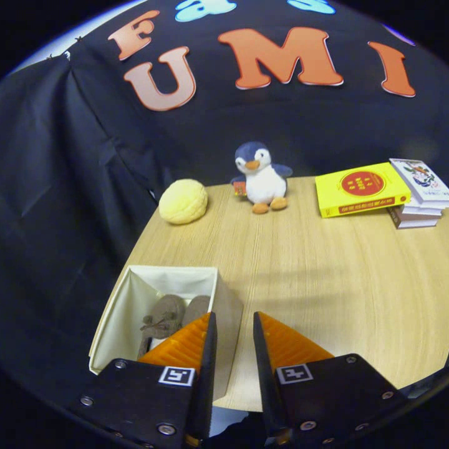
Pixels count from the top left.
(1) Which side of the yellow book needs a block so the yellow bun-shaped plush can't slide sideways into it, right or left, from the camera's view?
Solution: left
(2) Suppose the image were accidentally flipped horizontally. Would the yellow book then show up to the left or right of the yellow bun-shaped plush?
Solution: left
